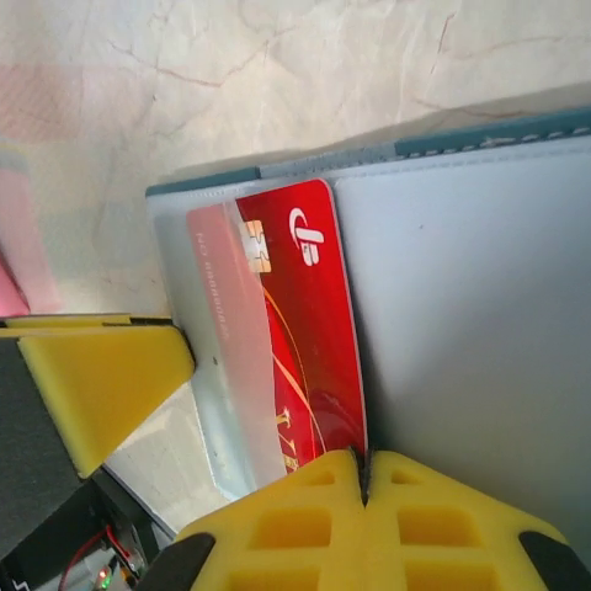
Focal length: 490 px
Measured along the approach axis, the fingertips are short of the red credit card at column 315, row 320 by 2 cm.
